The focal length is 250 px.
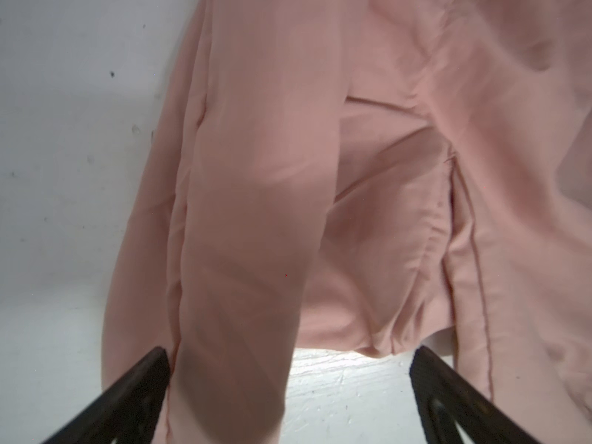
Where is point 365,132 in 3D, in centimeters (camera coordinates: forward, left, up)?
(15.2, -4.2, 5.1)

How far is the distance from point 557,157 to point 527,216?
0.041 meters

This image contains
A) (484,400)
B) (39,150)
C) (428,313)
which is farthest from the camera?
(428,313)

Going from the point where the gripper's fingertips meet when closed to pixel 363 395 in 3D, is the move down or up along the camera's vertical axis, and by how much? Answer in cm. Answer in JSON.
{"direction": "down", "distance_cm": 6.9}

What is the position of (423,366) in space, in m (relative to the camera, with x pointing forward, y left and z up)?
(0.086, -0.043, -0.045)

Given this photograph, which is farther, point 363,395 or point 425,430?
point 363,395

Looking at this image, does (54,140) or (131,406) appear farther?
(54,140)

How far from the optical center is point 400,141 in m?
0.157

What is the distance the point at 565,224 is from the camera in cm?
18.1

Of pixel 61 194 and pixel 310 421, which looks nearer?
pixel 61 194

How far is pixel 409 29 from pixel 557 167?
0.136m

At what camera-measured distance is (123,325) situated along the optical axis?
0.136m

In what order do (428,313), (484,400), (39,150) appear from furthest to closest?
(428,313) → (39,150) → (484,400)

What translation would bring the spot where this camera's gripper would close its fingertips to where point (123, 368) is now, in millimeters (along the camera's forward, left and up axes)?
(39, 90, -25)

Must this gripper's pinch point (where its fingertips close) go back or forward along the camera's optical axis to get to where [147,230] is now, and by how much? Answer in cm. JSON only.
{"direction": "forward", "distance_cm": 4.6}

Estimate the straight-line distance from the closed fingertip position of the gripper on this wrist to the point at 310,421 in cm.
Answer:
11.4

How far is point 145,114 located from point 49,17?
6.7 cm

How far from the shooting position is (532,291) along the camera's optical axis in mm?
192

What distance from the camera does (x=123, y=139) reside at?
5.62 inches

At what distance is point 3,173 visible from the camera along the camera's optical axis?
128 millimetres

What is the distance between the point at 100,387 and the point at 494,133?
286 mm

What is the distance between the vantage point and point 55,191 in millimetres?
134

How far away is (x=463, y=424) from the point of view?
0.224 ft

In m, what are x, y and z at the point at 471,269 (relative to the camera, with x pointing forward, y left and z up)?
(0.171, -0.117, -0.029)

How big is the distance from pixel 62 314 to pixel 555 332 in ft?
1.089

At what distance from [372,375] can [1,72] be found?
0.940 ft

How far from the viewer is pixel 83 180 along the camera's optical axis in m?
0.138
